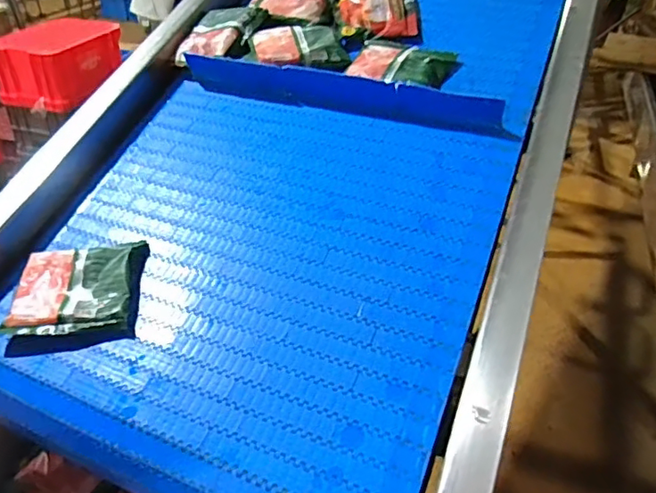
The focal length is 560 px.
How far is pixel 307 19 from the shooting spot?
2.992 ft

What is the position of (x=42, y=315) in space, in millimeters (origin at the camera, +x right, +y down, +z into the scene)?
(-320, 77, 610)

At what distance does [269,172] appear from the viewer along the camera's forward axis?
2.447 ft

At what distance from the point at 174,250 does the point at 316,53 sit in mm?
381

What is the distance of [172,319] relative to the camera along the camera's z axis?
2.025 feet

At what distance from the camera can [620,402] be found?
191.2 centimetres

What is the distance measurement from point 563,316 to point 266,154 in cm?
193.3

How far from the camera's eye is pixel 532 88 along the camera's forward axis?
0.76 meters

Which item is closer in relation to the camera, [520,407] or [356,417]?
[356,417]

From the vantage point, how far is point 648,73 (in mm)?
2337

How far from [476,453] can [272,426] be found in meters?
0.19

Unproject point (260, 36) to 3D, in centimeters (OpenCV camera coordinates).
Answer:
(-10.8, -33.6, 88.7)

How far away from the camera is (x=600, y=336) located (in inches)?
90.45

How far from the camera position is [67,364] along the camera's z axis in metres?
0.59

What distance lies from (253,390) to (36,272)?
0.31 metres

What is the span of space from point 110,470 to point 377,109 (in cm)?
55.2

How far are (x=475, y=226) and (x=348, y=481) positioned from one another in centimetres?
31.6

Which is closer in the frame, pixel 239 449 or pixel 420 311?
pixel 239 449

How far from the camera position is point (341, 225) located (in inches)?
26.57

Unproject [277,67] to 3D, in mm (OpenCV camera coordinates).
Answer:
(-74, -261, 807)

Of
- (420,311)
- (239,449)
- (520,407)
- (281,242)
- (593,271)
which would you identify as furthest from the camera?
(593,271)

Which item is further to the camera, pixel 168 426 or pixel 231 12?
pixel 231 12

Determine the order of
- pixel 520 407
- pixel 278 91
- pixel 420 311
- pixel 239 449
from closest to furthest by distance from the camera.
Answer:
pixel 239 449
pixel 420 311
pixel 278 91
pixel 520 407
